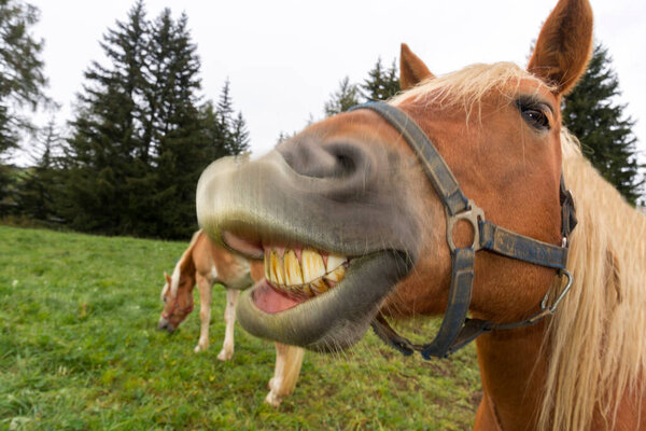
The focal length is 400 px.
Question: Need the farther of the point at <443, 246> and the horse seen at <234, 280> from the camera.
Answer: That would be the horse seen at <234, 280>.

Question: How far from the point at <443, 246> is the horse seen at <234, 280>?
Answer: Around 107.2 in, point to point.

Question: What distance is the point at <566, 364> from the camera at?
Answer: It's roughly 43.4 in from the lens.

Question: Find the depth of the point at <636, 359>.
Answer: Approximately 42.7 in.

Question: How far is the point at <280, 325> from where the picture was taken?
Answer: 34.0 in, roughly.

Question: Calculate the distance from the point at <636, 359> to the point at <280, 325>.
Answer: 39.1 in

